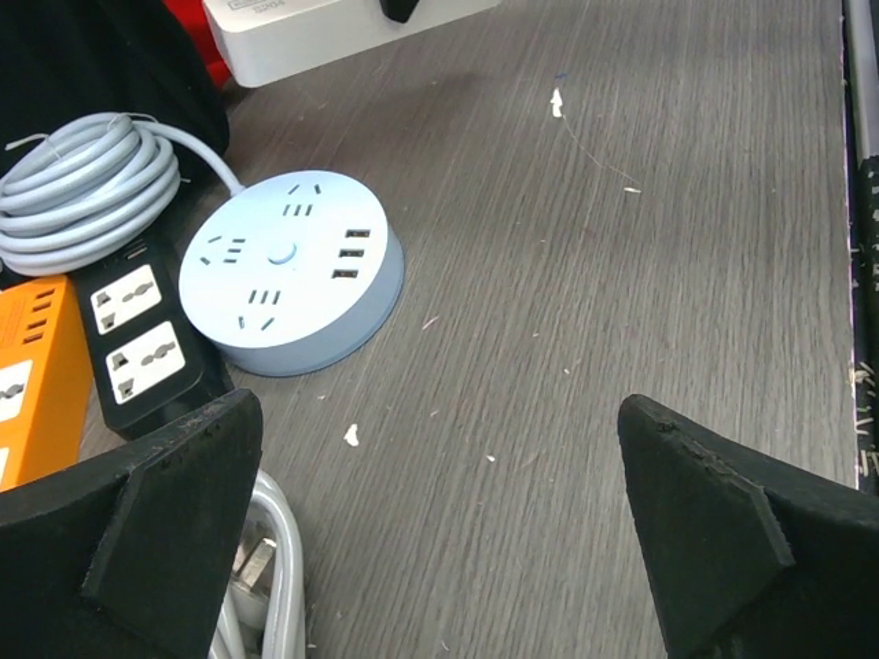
A tool is carried from the orange power strip at (11, 435) straight over to the round white socket at (294, 267). Does it head left or right in the picture?
Options: right | left
Answer: right
With pixel columns counted from the left edge, is the centre column minus the orange power strip at (11, 435)'s column negative or positive?
Options: negative | positive
Answer: positive
Swiping the black power strip at (161, 374) toward the gripper: right or left, from the camera's view?
Options: left | right
Answer: right
To bring the round white socket at (294, 267) horizontally closer to the black power strip at (161, 374), is moving it rightward in the image the wrong way?
Options: no | yes
Answer: yes
Taking image rows numbered from the bottom, is the row of the orange power strip at (11, 435) minus the row of the round white socket at (294, 267) negative or positive?
Options: positive | negative
Answer: negative
